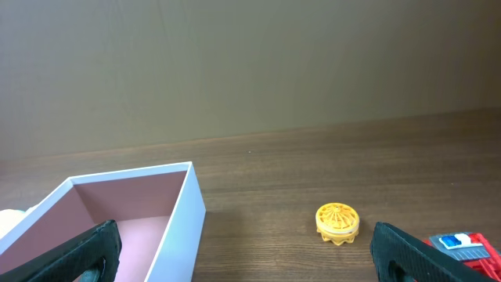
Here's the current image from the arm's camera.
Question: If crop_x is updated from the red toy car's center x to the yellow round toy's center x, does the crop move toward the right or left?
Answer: left

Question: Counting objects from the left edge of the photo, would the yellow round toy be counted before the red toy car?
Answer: yes

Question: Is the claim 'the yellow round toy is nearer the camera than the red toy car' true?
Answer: no

